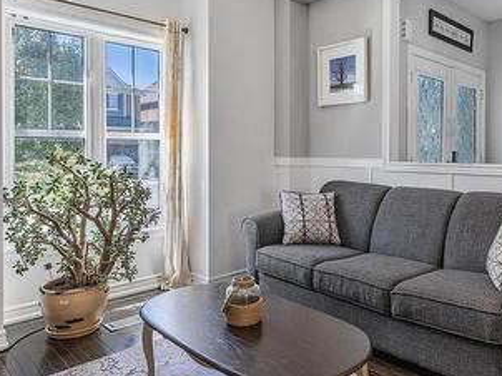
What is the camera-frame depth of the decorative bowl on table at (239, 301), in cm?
191.6
